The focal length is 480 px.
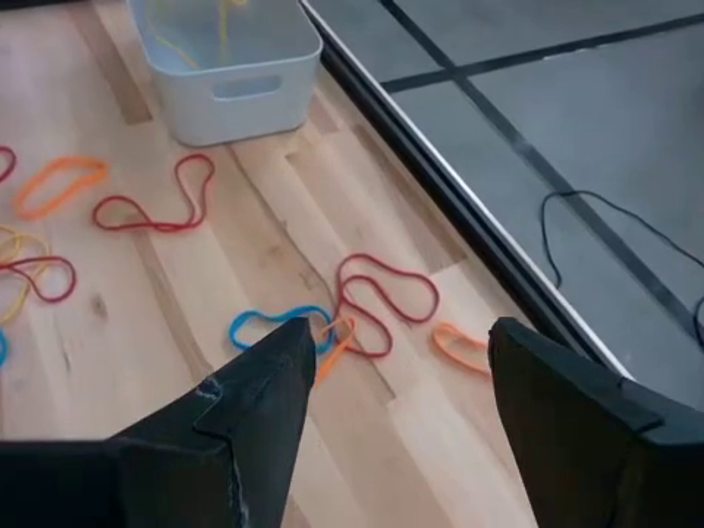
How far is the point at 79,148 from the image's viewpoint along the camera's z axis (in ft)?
1.312

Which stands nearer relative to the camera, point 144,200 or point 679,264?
point 144,200

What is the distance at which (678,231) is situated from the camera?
5.450ft

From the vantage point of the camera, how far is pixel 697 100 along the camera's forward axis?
2151 millimetres

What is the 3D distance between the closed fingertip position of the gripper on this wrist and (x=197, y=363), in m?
0.242

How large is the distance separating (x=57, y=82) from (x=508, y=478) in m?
0.497

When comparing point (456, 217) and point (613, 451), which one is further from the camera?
point (456, 217)

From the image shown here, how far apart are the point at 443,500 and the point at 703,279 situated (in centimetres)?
168.6

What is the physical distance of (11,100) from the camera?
418mm

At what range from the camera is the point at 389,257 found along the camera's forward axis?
0.383m

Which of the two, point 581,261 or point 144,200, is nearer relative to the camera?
point 144,200

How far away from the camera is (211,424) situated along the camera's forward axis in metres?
0.061

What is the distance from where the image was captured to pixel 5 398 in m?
0.289

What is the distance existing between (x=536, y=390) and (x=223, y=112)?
370 mm

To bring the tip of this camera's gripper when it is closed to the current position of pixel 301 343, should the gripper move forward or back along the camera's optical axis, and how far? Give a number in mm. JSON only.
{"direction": "back", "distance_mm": 19}

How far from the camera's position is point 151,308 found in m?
0.333

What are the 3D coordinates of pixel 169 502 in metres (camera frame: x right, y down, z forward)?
(-0.016, 0.021, 0.042)

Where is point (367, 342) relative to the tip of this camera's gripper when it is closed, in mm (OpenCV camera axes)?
(-2, 38, 232)

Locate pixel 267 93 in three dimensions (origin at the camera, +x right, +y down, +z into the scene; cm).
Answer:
(-6.9, -14.1, 39.4)

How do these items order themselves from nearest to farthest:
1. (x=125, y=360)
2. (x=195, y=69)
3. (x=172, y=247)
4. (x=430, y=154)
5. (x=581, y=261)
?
(x=125, y=360) < (x=172, y=247) < (x=430, y=154) < (x=195, y=69) < (x=581, y=261)

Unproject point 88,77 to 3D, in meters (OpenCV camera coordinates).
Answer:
(-0.247, -0.176, 0.448)

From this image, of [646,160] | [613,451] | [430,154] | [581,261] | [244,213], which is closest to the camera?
[613,451]

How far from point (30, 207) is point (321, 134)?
0.246m

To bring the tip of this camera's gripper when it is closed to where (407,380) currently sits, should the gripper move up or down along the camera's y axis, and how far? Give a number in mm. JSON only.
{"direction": "down", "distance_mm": 63}

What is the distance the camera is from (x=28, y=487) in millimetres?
34

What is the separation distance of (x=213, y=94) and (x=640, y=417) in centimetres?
37.8

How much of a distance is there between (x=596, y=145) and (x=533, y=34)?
76.1cm
